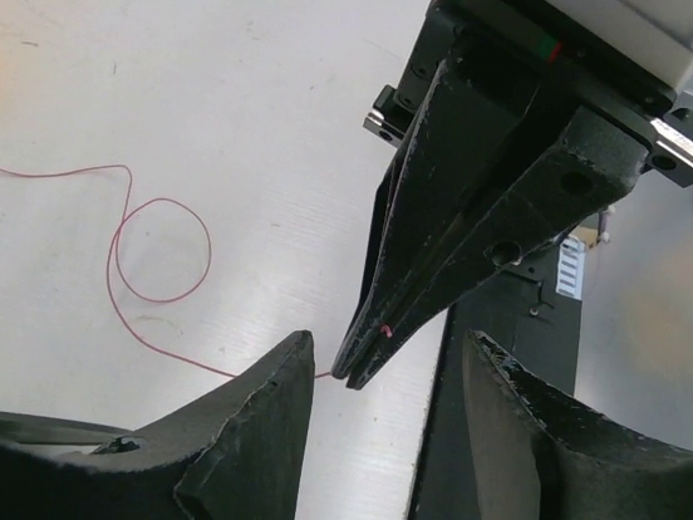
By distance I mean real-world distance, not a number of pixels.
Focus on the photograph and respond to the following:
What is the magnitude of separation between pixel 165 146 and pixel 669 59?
0.441 meters

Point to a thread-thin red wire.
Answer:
[160,299]

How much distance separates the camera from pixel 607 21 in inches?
4.57

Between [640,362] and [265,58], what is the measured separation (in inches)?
19.19

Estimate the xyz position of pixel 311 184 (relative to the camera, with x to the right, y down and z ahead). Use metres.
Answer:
(-0.031, -0.068, 0.508)

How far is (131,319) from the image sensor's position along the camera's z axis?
1.410 feet

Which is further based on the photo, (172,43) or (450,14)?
(172,43)

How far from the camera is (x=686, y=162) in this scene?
0.134 m

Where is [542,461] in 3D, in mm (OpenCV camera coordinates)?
(25, 26, 66)

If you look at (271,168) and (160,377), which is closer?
(160,377)

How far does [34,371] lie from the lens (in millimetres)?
402

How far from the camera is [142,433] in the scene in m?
0.081

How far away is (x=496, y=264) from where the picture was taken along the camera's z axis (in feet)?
0.519

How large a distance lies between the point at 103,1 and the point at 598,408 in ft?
1.970

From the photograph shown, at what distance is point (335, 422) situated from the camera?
434 millimetres

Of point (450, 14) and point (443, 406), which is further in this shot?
point (443, 406)

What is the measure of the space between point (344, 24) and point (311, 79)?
0.285 feet

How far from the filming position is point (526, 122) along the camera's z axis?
13.4 cm
